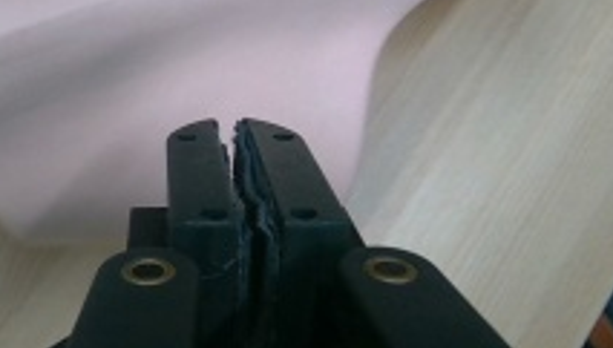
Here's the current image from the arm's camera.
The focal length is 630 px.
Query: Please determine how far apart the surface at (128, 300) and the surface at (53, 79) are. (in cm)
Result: 6.8 centimeters
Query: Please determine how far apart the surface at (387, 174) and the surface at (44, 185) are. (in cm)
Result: 13.8 centimeters
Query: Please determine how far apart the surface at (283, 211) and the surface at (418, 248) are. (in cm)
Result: 15.8 centimeters
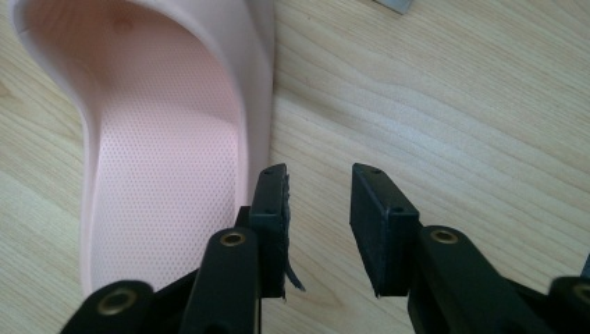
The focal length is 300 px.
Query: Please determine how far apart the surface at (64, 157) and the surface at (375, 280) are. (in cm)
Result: 19.0 centimeters
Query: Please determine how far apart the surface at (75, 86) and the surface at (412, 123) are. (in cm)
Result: 17.4 centimeters
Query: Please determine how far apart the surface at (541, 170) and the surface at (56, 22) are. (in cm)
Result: 25.1 centimeters
